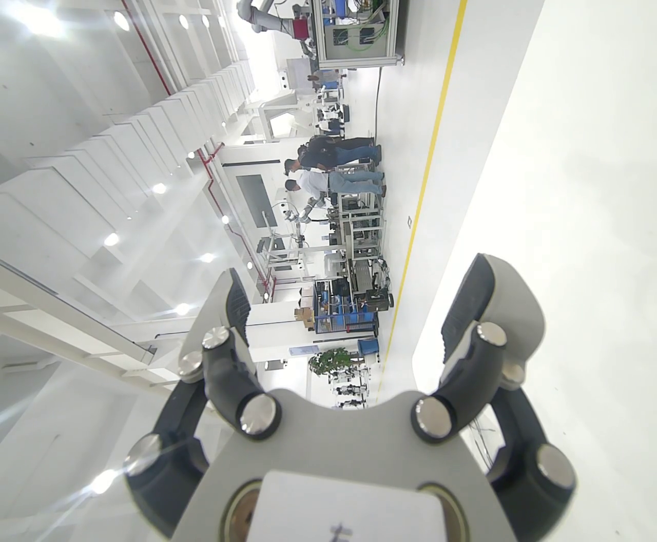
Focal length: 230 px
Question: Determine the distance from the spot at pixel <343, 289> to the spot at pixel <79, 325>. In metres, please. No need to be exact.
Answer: Roughly 4.21 m in a straight line.

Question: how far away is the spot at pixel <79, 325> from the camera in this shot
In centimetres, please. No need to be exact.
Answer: Approximately 325 cm.

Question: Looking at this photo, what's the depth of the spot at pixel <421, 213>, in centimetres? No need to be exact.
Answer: It's 248 cm away.

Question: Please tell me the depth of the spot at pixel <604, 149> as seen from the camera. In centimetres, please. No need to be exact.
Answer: Close to 18 cm.

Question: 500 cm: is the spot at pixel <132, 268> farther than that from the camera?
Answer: No.

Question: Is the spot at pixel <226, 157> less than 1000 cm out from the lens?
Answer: Yes.

